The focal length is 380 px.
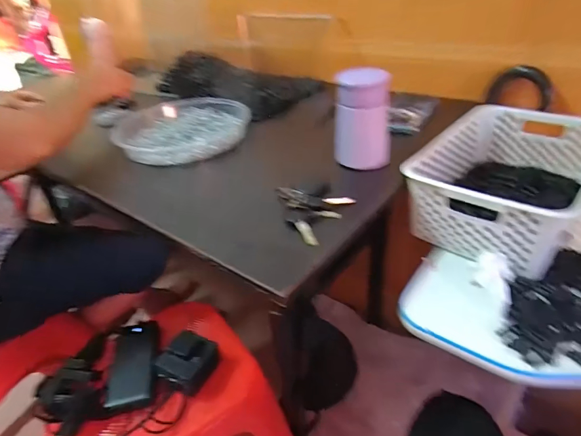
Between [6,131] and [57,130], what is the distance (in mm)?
89

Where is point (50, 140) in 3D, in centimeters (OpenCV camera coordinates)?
(-37.3, -11.9, 59.6)

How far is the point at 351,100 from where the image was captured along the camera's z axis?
0.537 m

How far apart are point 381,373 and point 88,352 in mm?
593

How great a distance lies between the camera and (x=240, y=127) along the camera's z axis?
67.5cm

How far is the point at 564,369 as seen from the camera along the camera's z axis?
1.275 feet

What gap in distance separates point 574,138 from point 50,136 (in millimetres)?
836

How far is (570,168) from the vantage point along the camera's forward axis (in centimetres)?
64.5

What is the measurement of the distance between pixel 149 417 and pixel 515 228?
1.794ft

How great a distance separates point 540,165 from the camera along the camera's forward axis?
67.3 centimetres

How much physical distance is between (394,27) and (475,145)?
0.287m

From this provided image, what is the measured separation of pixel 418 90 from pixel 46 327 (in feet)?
2.936

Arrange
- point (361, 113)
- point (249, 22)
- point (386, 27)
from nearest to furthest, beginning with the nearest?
point (361, 113) → point (386, 27) → point (249, 22)

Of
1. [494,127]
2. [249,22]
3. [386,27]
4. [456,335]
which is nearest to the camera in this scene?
[456,335]

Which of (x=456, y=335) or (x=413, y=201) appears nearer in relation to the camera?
(x=456, y=335)

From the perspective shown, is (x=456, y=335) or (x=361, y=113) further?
(x=361, y=113)

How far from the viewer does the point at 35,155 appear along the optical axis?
0.572 m

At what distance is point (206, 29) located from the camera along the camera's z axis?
3.396 ft

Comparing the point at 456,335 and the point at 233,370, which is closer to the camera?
the point at 456,335

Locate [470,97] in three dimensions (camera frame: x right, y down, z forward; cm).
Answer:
(34.2, -22.8, 72.9)

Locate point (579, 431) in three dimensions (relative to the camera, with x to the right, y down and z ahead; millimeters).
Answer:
(802, 592, 1067)

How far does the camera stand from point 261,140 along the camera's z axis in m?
0.763

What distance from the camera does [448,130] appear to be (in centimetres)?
61.9
